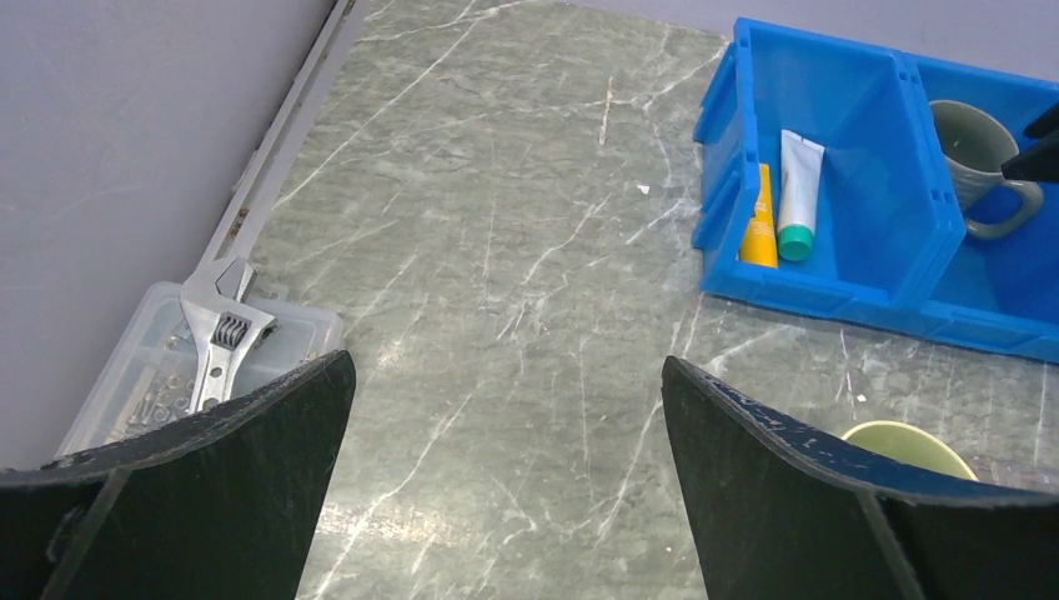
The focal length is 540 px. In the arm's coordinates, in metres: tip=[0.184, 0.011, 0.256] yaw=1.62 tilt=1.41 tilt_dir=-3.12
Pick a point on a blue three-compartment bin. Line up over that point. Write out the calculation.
Blue three-compartment bin: at (894, 274)
Going straight down, the gripper lands at: (471, 512)
Offset right in the picture ~ 0.315 m
Offset up in the picture ~ 0.170 m
Picture right, in the arm's axes = (cos(yaw), sin(yaw)) = (cos(1.62), sin(1.62)) = (-0.049, 0.999)
Picture up, in the arm's axes = (-sin(yaw), cos(yaw)) = (-0.999, -0.049)
Move = offset right * picture right + offset up * picture up = 0.315 * (-0.049, 0.999) + 0.170 * (-0.999, -0.049) = (-0.185, 0.306) m
New position = tip + move = (0.184, 0.011) + (-0.185, 0.306) = (-0.001, 0.317) m
Distance to move = sqrt((-0.185)**2 + 0.306**2) = 0.358 m
Lined up to begin with (within 0.02 m)? 0.358 >= 0.02, so no
